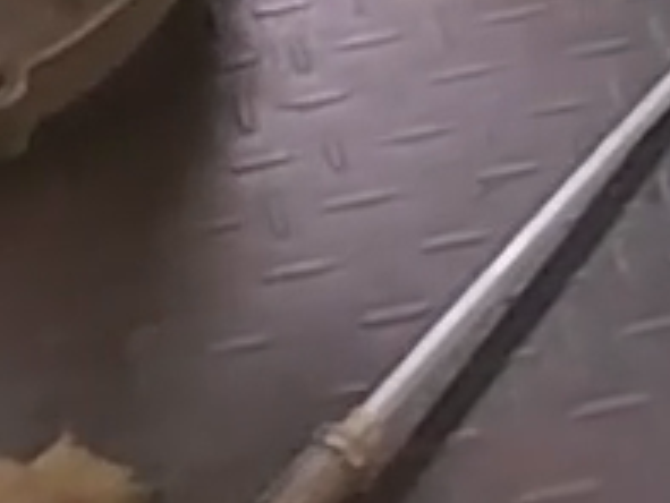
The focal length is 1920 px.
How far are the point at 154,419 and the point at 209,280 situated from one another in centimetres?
6.0

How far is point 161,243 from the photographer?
652 millimetres

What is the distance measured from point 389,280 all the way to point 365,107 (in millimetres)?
86

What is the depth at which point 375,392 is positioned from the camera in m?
0.583

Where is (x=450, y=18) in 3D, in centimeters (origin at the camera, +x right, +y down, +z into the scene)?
(4.4, -8.9, 73.3)

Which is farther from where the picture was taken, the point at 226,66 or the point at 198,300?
the point at 226,66

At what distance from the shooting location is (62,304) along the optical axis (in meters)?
0.631

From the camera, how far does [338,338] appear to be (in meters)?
0.622

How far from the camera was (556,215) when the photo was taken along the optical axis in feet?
2.130

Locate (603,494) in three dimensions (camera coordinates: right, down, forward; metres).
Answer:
(0.081, 0.073, 0.580)

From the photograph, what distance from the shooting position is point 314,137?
685 mm

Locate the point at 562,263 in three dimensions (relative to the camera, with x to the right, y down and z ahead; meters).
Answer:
(0.076, 0.004, 0.643)

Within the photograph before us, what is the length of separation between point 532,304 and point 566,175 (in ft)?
0.188

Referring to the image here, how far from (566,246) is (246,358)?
116 millimetres

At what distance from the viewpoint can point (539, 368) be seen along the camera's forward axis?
2.014ft

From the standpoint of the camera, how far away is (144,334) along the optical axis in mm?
625

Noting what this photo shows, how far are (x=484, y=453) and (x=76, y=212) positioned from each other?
0.169m

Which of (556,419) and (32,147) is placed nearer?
(556,419)

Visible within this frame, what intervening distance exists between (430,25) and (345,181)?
9.2cm

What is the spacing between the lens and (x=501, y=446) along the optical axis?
0.593 meters
